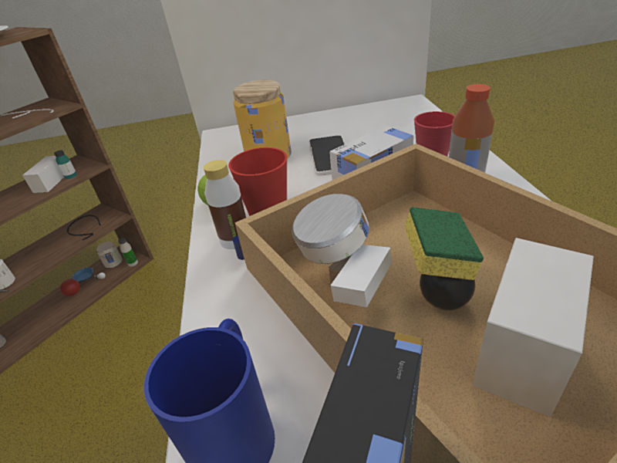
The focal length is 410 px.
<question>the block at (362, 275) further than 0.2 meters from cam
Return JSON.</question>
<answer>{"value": true}</answer>
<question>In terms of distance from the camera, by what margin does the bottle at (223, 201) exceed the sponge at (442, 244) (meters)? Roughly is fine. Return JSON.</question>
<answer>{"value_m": 0.13}</answer>
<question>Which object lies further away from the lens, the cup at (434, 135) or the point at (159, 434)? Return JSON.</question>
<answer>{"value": "point at (159, 434)"}</answer>
